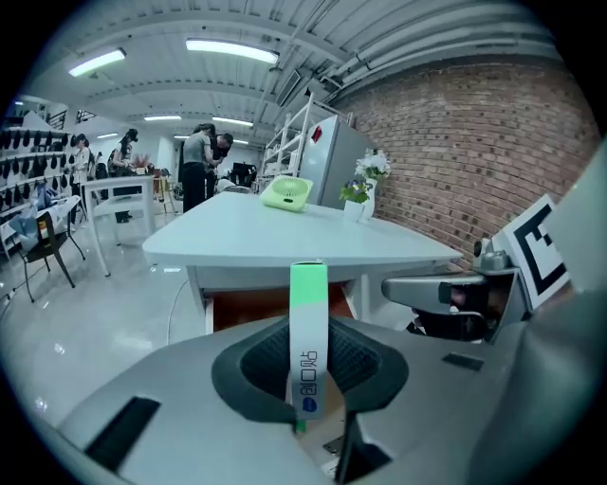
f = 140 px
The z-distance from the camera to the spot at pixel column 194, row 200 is 1.451 meters.
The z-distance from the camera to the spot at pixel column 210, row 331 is 0.183 meters.
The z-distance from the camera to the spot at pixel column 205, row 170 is 1.397 meters.
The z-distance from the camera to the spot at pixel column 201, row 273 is 0.164 meters.
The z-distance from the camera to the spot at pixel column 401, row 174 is 1.072 meters.
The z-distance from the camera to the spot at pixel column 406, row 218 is 1.065 meters.
